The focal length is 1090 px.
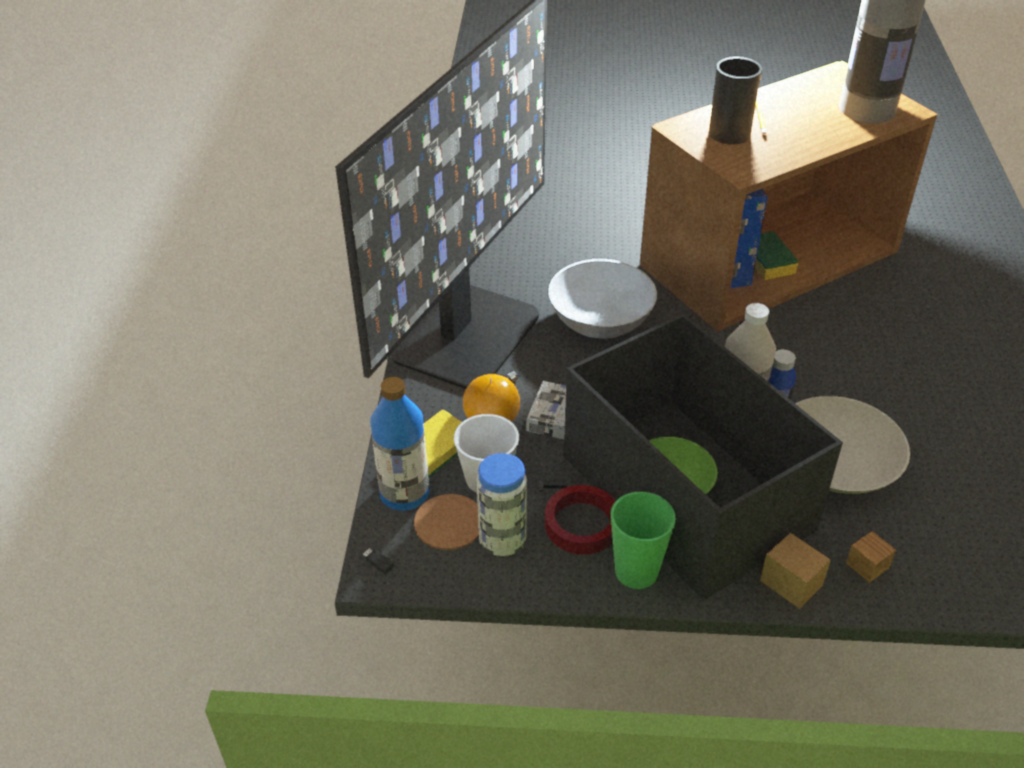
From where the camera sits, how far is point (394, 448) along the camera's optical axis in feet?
4.594

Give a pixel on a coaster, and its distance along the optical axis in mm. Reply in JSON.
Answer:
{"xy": [447, 522], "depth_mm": 1463}

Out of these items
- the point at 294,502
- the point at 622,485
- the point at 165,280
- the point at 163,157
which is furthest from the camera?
the point at 163,157

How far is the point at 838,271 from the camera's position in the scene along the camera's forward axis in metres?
1.843

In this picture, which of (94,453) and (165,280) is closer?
(94,453)

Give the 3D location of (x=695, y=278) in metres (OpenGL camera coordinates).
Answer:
(0.294, 0.169, -1.749)

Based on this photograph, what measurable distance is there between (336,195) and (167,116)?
2.551 feet

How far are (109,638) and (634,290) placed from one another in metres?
1.237

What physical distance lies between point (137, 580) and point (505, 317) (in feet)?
3.383

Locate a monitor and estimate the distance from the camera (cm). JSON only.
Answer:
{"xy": [447, 209], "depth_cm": 153.5}

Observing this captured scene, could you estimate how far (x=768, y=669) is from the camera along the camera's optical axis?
2.080m

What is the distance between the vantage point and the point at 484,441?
1.522 m

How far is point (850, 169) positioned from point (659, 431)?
0.667 metres

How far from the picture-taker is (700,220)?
5.510 ft

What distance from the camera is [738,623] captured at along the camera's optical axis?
53.20 inches

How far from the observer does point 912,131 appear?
1760 millimetres

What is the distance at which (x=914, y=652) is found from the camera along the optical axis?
210.5 centimetres

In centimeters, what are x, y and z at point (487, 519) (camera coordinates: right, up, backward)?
(-3.1, -17.1, -137.8)

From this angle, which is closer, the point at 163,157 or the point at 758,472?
the point at 758,472
